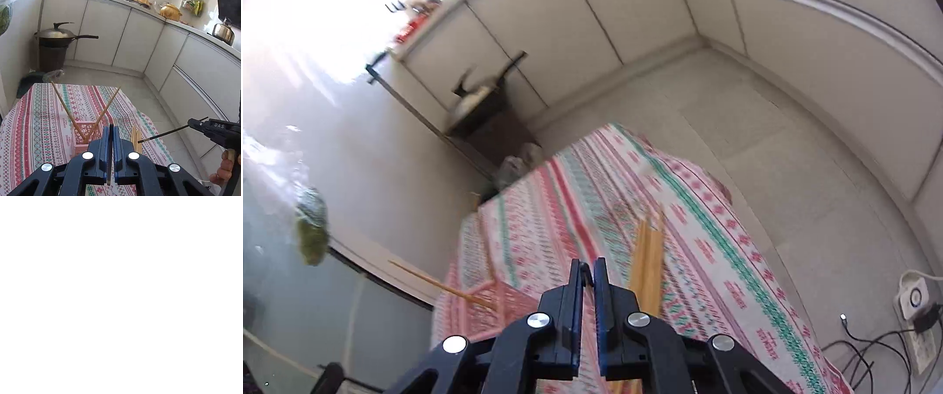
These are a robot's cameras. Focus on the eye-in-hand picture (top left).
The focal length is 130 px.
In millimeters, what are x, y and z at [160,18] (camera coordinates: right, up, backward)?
(429, 814, -1131)

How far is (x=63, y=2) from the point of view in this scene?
82.8 cm

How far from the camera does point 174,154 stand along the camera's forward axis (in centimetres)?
81.4

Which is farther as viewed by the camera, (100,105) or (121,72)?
(121,72)

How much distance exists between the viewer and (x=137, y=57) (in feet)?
4.575

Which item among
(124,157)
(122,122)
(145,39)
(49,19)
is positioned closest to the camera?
(124,157)

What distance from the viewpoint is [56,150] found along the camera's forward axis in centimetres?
33.4

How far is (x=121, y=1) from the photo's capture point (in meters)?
0.957

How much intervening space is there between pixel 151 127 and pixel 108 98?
240 mm

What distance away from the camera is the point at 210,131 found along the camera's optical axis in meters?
0.224

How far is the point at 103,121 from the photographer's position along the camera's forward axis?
49.0cm

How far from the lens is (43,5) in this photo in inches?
21.66

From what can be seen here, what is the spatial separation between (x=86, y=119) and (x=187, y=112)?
30.83 inches

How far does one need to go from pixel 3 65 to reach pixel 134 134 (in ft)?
2.375

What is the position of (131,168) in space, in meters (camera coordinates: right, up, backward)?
(0.007, -0.042, -0.069)

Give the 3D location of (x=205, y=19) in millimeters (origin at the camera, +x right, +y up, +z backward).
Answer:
(1115, 998, -1182)

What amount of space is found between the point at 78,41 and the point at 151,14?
77.1cm

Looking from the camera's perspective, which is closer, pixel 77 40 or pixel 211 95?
pixel 211 95

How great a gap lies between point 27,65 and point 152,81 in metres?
1.232

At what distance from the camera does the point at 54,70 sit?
96.7cm

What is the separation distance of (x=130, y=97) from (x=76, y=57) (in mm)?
660

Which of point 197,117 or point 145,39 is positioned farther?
point 145,39

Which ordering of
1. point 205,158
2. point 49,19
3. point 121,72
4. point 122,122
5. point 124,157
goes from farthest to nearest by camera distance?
point 121,72 → point 49,19 → point 205,158 → point 122,122 → point 124,157
